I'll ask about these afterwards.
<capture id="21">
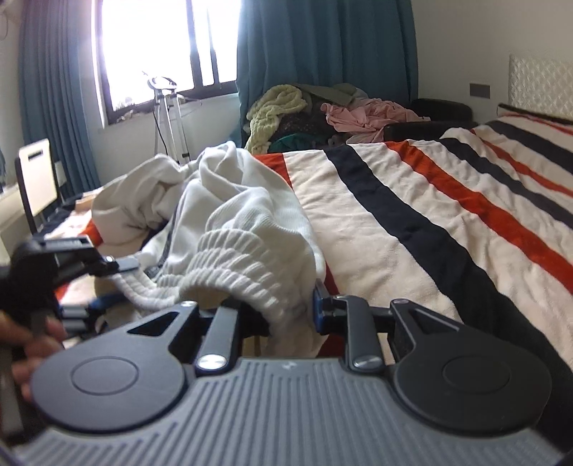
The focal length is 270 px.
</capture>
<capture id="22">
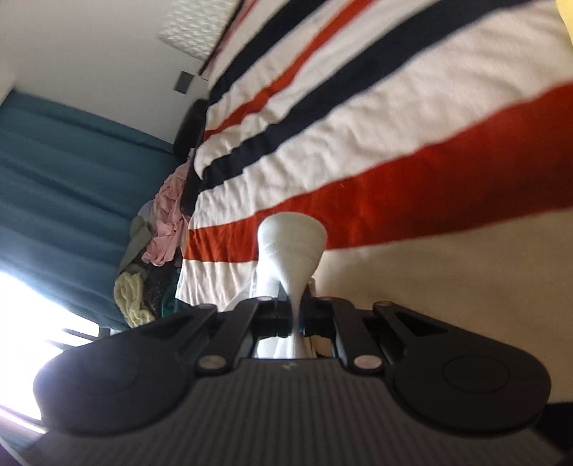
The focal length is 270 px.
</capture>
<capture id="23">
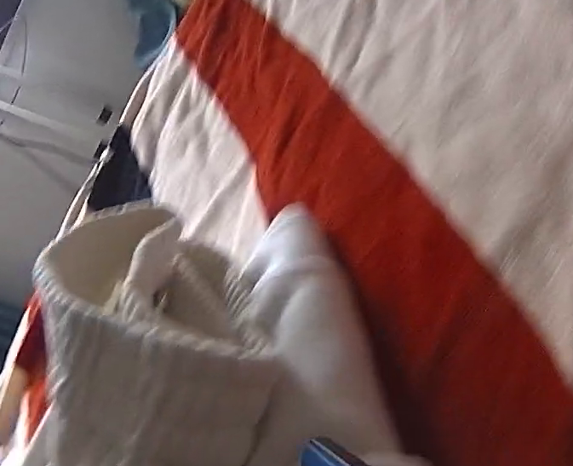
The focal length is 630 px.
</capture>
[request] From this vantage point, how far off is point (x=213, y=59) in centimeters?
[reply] 61 centimeters.
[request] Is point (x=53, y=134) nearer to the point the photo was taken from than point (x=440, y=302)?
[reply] No.
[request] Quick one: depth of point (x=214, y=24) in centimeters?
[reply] 63 centimeters.
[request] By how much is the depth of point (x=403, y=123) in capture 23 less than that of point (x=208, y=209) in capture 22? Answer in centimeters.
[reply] 37 centimeters.
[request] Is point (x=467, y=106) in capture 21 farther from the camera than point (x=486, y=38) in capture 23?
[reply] Yes.
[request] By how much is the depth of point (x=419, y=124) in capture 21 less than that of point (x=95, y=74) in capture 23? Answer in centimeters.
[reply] 54 centimeters.
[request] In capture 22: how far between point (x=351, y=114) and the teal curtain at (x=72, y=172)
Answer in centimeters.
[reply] 203 centimeters.
